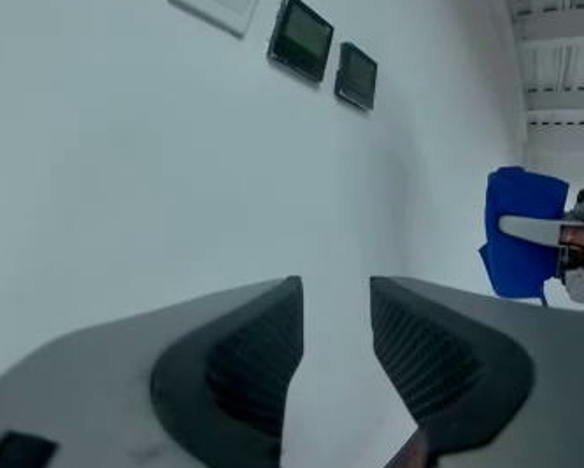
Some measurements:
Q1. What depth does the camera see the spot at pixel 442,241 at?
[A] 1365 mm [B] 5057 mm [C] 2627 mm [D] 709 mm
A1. D

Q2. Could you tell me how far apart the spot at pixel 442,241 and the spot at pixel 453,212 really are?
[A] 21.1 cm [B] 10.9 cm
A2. B

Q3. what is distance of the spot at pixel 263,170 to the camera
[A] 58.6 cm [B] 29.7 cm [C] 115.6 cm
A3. B

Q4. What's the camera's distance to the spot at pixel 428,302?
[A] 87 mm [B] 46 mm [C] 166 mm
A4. A

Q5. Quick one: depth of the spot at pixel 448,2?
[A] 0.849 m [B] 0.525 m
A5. B

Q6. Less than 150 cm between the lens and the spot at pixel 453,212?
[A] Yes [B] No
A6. A

